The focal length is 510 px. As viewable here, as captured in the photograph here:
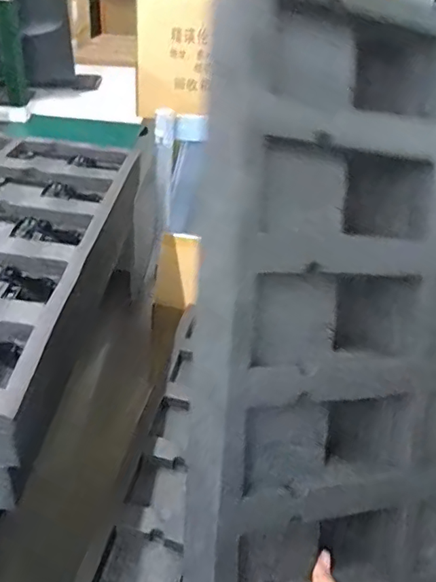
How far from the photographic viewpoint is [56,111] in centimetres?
138.4

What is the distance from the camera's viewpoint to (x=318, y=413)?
0.501 m

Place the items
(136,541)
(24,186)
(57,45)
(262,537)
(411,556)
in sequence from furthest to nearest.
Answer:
(57,45) > (24,186) > (136,541) > (411,556) > (262,537)

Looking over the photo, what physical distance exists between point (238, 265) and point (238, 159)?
0.287 ft

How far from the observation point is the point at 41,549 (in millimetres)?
1130

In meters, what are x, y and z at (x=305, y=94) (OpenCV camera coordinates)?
(0.076, -0.175, 0.449)

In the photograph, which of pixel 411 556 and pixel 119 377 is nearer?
pixel 411 556

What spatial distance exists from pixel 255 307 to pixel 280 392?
0.273ft

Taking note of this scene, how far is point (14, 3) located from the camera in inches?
46.49

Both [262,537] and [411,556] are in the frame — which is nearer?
[262,537]

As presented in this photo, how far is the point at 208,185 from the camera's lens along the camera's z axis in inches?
17.42

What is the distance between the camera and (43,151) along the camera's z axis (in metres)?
0.853

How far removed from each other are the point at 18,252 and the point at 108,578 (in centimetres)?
42.6

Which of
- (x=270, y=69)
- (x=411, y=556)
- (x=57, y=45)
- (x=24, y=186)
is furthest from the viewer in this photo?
(x=57, y=45)

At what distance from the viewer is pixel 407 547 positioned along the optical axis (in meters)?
0.555

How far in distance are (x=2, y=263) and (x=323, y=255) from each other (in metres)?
0.369

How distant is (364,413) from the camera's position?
1.812ft

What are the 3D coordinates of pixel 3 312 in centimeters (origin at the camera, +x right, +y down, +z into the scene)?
(-22.3, 2.1, 51.0)

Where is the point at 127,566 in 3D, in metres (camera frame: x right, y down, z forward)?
(-0.119, 0.353, 0.662)

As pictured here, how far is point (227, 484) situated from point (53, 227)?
41.6 cm

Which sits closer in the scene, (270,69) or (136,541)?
(270,69)

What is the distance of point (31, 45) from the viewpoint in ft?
4.169

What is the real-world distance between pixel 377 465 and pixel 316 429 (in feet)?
0.267
